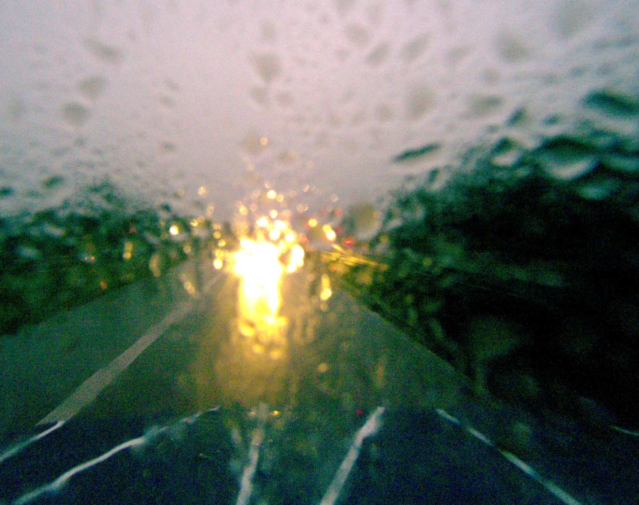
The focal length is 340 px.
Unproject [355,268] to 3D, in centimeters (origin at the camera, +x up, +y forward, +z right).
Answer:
(-48, 1122, 103)

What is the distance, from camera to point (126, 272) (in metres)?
17.1

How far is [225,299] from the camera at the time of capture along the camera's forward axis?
8.62 meters

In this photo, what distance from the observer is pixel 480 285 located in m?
6.38

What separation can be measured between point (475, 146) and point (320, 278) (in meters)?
39.3

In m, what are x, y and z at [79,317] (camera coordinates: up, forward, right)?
(-1.45, 6.86, -5.32)

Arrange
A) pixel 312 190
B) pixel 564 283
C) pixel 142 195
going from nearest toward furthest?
pixel 312 190 → pixel 564 283 → pixel 142 195

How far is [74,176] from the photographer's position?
36494 mm

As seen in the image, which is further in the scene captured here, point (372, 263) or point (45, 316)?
point (372, 263)

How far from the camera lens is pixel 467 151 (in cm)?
4531

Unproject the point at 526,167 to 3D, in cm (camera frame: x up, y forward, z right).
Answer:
(766, 3361, 1801)

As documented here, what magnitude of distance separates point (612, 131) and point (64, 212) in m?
55.4

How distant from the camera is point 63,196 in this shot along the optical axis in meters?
35.9

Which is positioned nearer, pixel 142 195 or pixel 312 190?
pixel 312 190

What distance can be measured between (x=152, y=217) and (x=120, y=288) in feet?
51.6

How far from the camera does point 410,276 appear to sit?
7.98 meters

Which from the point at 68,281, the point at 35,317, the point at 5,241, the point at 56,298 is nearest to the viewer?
the point at 35,317

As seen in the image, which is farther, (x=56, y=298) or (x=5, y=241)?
(x=5, y=241)

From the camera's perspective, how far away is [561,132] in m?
35.0

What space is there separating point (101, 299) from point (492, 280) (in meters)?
12.4

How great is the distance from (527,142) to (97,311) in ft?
146

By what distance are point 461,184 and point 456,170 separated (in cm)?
1165

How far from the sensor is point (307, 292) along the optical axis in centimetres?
968
